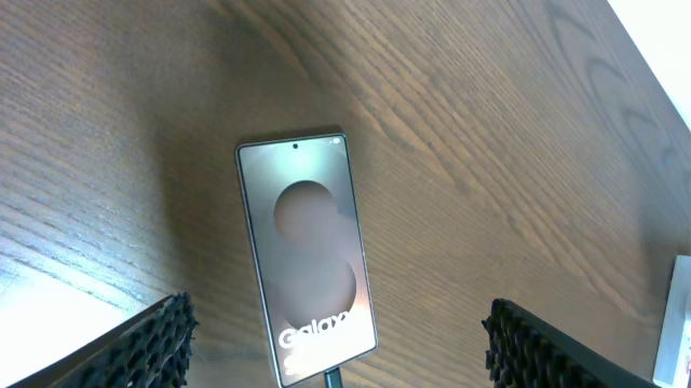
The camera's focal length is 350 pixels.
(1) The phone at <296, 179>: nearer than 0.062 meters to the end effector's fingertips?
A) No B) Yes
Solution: A) No
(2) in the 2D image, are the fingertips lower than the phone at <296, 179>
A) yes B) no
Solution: A) yes
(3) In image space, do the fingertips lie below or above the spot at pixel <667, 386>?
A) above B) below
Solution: A) above
